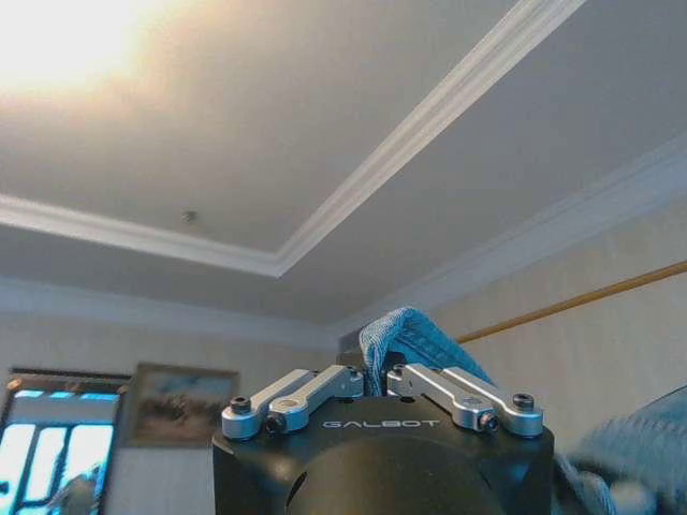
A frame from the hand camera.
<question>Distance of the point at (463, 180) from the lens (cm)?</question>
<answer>192.5 centimeters</answer>
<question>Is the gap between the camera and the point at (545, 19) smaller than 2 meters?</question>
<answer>yes</answer>
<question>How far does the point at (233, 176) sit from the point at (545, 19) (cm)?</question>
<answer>140.6 centimeters</answer>
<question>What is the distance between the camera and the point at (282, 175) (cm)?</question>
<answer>204.0 centimeters</answer>
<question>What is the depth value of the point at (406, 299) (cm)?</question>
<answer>316.6 centimeters</answer>
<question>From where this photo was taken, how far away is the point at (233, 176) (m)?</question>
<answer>2.023 meters</answer>
